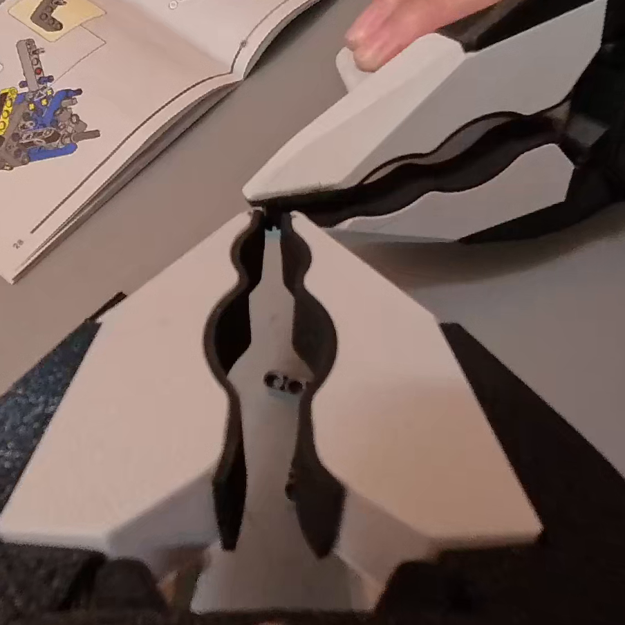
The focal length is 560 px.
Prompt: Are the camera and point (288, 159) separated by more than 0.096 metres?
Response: Yes.

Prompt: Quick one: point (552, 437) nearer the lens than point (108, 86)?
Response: Yes.

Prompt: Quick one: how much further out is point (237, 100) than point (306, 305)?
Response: Roughly 0.142 metres farther from the camera.

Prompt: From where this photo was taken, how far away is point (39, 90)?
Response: Close to 0.222 metres.

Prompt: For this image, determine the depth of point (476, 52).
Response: Its depth is about 0.135 metres.

